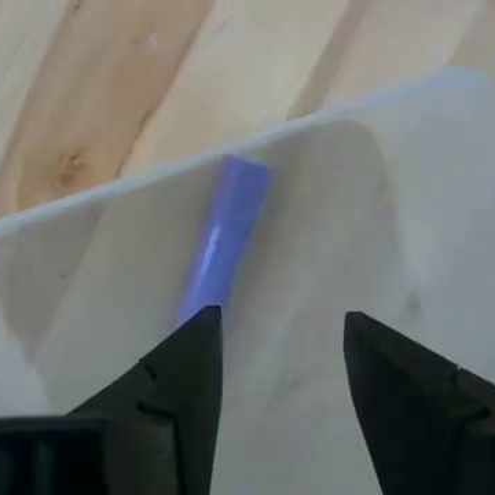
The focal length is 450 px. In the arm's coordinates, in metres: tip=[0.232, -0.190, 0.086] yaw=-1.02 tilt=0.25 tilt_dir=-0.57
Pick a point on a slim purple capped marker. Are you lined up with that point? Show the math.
Slim purple capped marker: pixel (223, 237)
Going straight down, the gripper lands at: (230, 252)
Error right in the picture: about -0.002 m
Error up in the picture: about 0.007 m
Picture right, in the arm's axes = (cos(yaw), sin(yaw)) = (cos(-1.02), sin(-1.02)) = (0.523, -0.852)
Picture up, in the arm's axes = (-sin(yaw), cos(yaw)) = (0.852, 0.523)
Move = error right * picture right + error up * picture up = -0.002 * (0.523, -0.852) + 0.007 * (0.852, 0.523) = (0.005, 0.005) m
Goal = tip + move = (0.232, -0.190) + (0.005, 0.005) = (0.237, -0.185) m
Distance to move = sqrt(0.005^2 + 0.005^2) = 0.007 m
Lined up (within 0.02 m)? 0.007 < 0.02, so yes
